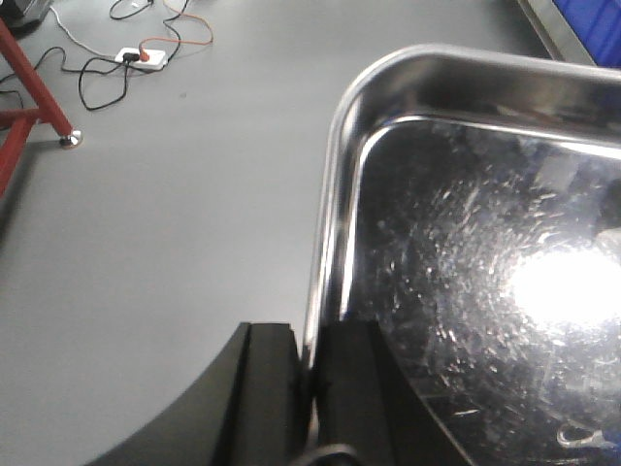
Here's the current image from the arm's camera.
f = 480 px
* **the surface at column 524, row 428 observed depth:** 17 cm
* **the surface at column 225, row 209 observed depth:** 135 cm
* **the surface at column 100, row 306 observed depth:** 135 cm
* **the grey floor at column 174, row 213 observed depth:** 141 cm
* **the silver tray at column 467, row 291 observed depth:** 19 cm
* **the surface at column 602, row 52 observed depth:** 125 cm
